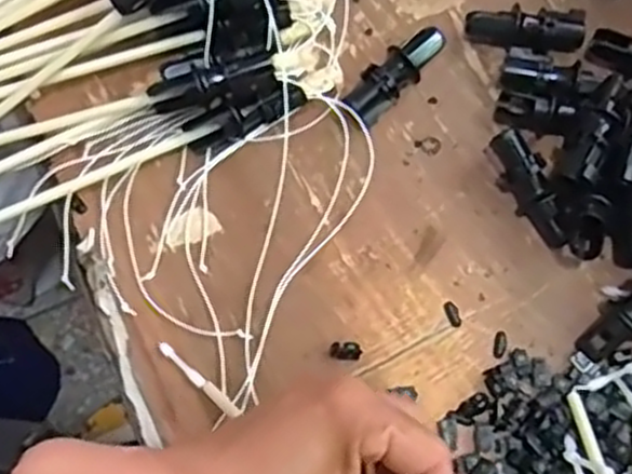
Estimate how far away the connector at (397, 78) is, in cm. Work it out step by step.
Edge pixels: (353, 113), (440, 30)
Real size: about 6.7 cm
Apparent size = sqrt((440 - 353)^2 + (113 - 30)^2) = 120 px
Focal length: about 810 px
Distance = focal length * real size / apparent size = 810 * 6.7 / 120 = 45.2 cm
